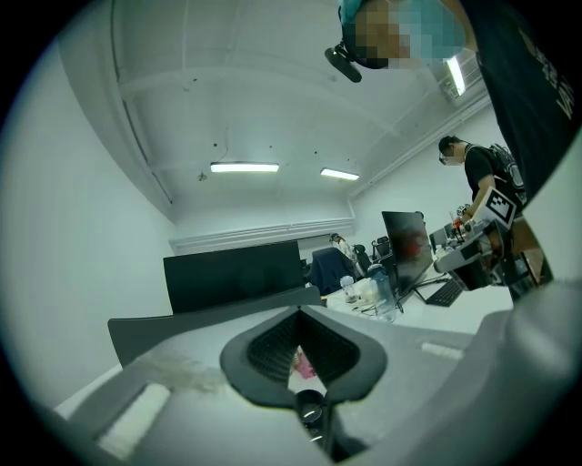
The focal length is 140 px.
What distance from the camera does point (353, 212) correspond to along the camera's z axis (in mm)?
4007

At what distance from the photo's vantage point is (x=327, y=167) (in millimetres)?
3136

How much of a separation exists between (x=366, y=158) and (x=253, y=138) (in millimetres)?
2744

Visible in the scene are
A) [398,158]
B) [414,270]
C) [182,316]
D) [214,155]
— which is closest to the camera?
[182,316]

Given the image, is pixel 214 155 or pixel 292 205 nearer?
pixel 214 155

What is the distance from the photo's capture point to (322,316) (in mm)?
88

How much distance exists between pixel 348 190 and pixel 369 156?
1.379m

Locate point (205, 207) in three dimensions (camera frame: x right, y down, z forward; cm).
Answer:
(-212.1, -66.8, 294.8)

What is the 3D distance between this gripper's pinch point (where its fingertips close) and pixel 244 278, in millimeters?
517

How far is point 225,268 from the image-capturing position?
535mm

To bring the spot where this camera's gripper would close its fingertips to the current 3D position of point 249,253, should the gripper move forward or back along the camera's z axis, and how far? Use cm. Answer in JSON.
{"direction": "forward", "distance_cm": 48.0}

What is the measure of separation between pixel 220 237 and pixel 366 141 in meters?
3.908

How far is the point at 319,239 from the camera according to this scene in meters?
3.720

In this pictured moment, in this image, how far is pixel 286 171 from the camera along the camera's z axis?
3.068 metres

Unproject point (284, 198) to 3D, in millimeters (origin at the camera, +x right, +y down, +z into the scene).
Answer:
(-267, -994, 3624)

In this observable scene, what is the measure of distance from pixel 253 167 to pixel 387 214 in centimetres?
226.7

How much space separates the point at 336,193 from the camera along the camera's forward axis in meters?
4.270

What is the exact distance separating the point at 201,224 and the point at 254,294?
305.7 cm

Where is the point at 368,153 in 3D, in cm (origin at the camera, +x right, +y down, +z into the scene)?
(181.9, -201.0, 281.7)

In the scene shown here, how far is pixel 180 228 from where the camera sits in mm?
2638

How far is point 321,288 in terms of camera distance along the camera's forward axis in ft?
3.925

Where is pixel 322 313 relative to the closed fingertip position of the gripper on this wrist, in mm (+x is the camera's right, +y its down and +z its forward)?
(13, 4, -18)

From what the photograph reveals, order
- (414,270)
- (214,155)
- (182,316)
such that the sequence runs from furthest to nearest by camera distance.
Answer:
(214,155), (414,270), (182,316)

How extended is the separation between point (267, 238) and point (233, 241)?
0.832m

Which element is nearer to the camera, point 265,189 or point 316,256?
point 316,256

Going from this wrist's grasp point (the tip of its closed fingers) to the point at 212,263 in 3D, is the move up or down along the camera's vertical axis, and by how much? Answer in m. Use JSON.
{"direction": "down", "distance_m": 0.062}

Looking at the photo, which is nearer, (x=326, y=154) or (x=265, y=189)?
(x=326, y=154)
